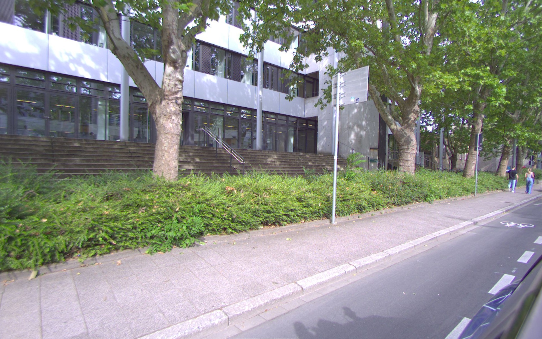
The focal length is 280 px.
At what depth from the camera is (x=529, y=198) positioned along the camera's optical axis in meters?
14.5

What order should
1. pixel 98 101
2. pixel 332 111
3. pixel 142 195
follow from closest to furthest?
pixel 142 195, pixel 98 101, pixel 332 111

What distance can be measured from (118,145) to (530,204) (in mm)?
18301

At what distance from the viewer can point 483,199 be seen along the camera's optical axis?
13222mm

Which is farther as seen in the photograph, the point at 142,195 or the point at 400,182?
the point at 400,182

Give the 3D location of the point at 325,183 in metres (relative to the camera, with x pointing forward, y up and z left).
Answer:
(8.67, -0.51, -1.79)

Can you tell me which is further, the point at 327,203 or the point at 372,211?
the point at 372,211

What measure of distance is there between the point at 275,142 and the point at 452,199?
1356 cm

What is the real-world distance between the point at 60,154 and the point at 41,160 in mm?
621

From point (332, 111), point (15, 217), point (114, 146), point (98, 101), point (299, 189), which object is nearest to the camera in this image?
point (15, 217)

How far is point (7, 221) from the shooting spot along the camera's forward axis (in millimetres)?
3252

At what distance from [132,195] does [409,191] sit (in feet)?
27.0

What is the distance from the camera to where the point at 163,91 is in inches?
188

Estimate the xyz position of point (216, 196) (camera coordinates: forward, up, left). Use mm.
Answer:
(5326, -553, 976)

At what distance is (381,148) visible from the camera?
24343 millimetres

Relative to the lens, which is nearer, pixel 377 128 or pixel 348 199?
pixel 348 199

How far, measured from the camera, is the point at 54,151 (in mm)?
9622

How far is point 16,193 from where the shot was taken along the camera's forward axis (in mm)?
3439

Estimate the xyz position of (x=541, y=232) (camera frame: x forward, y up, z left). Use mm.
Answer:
(6862, -1551, -6701)

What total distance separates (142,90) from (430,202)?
10.5m

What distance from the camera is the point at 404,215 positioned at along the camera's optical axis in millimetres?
8087

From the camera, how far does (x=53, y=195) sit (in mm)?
4479

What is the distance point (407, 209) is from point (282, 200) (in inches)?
205
